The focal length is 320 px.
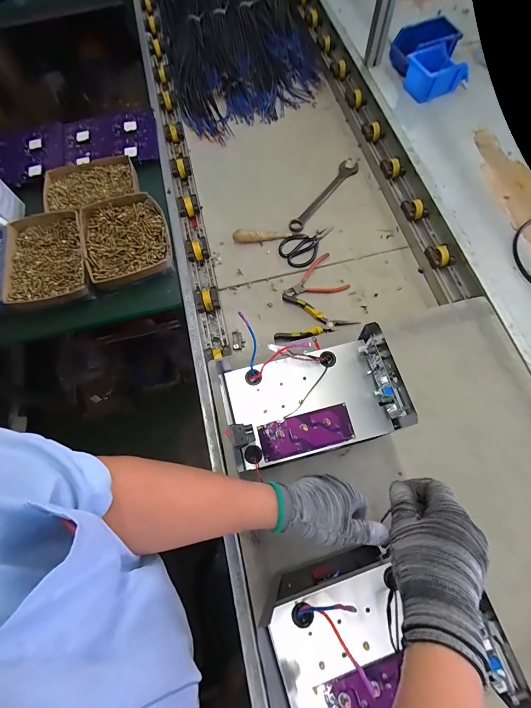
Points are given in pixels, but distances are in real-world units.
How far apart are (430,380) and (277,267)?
44.0cm

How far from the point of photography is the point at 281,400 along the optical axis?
0.481 metres

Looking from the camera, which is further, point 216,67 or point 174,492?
point 216,67

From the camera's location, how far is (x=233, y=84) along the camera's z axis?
1115mm

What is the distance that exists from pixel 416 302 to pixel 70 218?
83.6 centimetres

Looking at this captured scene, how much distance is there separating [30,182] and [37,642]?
98.4 cm

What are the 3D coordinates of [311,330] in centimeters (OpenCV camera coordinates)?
(10.6, -5.4, 72.5)

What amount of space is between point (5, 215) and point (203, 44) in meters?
1.040

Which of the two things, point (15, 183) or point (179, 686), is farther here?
point (15, 183)

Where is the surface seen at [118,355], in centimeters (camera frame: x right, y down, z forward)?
(-60.5, 0.8, 131.0)

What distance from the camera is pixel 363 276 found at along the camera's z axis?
794 millimetres

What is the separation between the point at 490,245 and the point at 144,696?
0.930 meters

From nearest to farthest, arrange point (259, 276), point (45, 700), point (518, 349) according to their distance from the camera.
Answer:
point (45, 700)
point (518, 349)
point (259, 276)

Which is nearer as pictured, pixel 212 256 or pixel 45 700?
pixel 45 700

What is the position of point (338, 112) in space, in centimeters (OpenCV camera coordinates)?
(24.3, -80.3, 105.7)

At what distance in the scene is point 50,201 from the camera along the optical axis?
0.748 m

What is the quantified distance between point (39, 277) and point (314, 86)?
42.58 inches

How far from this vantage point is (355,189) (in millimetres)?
899

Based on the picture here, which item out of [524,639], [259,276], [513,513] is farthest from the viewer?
[259,276]

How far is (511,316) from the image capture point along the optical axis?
657mm

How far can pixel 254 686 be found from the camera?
458 mm

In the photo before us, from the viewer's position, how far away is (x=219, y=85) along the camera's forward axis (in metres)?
1.121

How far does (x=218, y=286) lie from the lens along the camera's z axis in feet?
2.609
